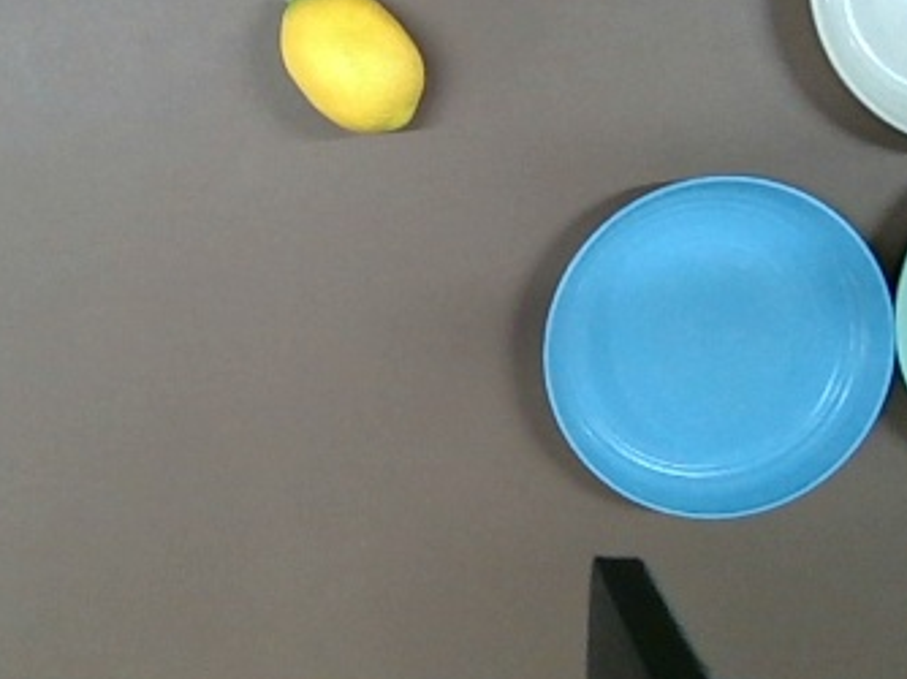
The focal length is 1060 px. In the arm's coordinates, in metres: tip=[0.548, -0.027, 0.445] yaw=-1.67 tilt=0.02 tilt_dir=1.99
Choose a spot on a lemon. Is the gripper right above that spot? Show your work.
Lemon: at (348, 50)
Spot straight below the gripper: (347, 240)
Gap right in the picture ≈ 0.004 m
Gap up in the picture ≈ 0.105 m
Picture right, in the arm's axes = (cos(yaw), sin(yaw)) = (cos(-1.67), sin(-1.67)) = (-0.099, -0.995)
Picture up, in the arm's axes = (-sin(yaw), cos(yaw)) = (0.995, -0.099)
Move = gap right × picture right + gap up × picture up = 0.004 × (-0.099, -0.995) + 0.105 × (0.995, -0.099) = (0.104, -0.014) m
New position = tip + move = (0.548, -0.027) + (0.104, -0.014) = (0.652, -0.041) m
Distance to move = √(0.104² + (-0.014)²) = 0.105 m
Lined up (within 0.02 m)? 0.105 ≥ 0.02, so no
